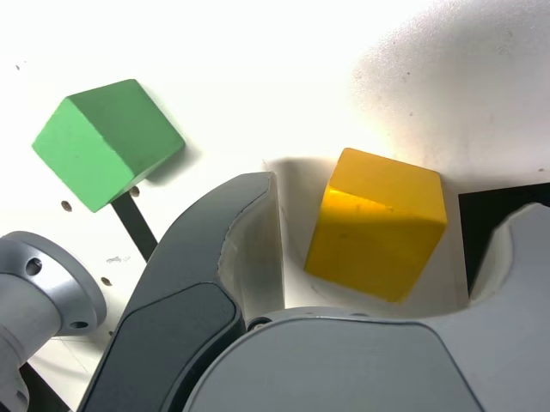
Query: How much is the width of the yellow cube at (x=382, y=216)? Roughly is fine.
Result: It measures about 4 centimetres.
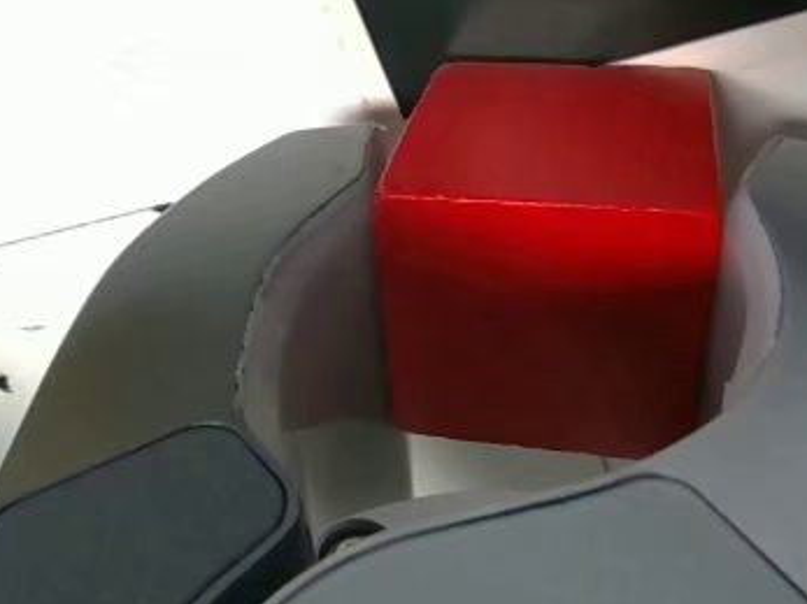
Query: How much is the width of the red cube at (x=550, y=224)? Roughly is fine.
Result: It measures about 4 centimetres.
